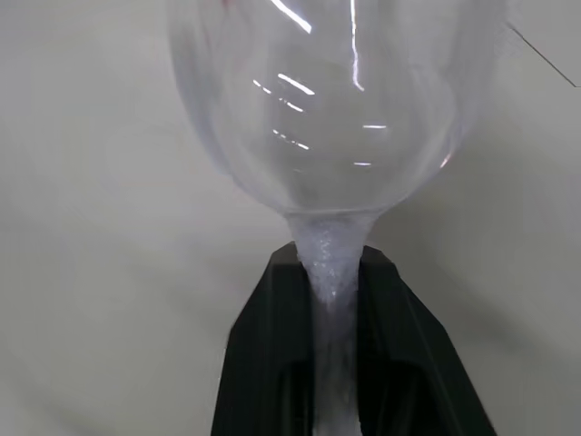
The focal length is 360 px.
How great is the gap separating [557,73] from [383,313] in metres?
0.145

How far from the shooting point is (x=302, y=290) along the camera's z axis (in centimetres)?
6.6

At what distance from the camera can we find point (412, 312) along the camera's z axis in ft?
0.210

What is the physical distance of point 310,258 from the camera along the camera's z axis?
0.072 m

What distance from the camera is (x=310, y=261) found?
0.235 ft

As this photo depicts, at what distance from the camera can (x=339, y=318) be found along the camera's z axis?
0.070 metres

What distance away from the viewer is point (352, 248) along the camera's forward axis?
7.4 centimetres

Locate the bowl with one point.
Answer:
(335, 100)

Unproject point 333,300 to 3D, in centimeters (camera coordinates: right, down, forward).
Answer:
(1.0, 1.6, 6.9)

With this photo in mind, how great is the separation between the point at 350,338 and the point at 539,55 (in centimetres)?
14.6

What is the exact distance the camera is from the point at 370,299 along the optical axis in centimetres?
6.4

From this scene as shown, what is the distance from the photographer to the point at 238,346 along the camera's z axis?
0.198 feet

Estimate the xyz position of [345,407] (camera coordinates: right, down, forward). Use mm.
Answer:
(12, 38, 71)
